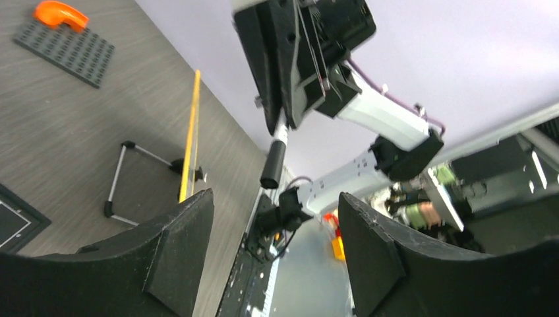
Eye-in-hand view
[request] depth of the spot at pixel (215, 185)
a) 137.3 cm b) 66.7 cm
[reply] b
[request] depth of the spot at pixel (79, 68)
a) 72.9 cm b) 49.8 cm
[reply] b
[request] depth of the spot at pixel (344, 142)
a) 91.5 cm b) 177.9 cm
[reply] a
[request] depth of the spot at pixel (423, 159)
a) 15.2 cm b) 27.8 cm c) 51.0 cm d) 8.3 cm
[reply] c
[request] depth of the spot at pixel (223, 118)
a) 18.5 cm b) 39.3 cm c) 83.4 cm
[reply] c
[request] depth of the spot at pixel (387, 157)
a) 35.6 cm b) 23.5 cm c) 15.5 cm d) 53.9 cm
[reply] d
